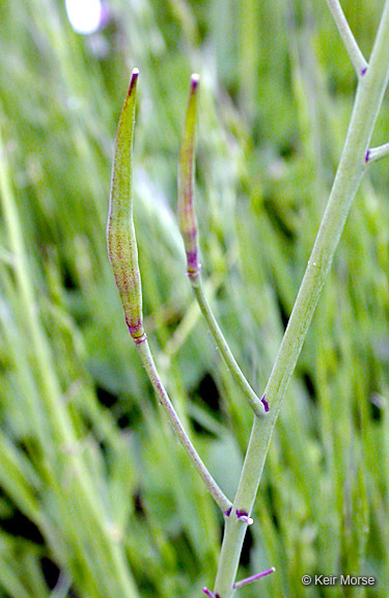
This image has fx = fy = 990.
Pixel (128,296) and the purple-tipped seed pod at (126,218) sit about 1 cm from each other.
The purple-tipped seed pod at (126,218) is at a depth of 11 cm.
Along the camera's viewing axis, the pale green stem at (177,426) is 12 cm out.
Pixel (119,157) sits 11 cm from the camera.
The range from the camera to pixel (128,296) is 12 cm.
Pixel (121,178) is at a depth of 11 cm.
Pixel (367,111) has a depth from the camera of 12 cm.
